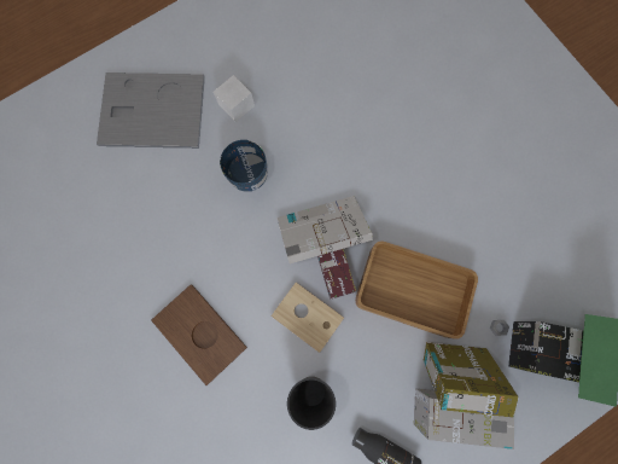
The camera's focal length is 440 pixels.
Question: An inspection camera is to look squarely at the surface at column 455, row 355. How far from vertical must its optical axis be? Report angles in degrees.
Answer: 64 degrees

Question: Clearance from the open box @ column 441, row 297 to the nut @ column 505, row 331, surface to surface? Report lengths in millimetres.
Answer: 53 mm

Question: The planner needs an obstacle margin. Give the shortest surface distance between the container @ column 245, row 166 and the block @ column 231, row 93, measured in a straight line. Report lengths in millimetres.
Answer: 65 mm

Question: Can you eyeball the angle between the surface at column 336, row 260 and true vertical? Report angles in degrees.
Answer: 90 degrees

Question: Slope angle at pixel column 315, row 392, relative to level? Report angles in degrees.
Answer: 0 degrees

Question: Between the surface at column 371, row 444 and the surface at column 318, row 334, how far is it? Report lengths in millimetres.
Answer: 189 mm

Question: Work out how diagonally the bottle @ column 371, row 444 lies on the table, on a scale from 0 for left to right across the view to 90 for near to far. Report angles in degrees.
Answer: 30 degrees

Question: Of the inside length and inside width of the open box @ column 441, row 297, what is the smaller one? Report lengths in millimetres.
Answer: 110 mm

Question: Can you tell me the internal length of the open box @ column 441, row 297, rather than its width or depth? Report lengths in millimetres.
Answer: 174 mm

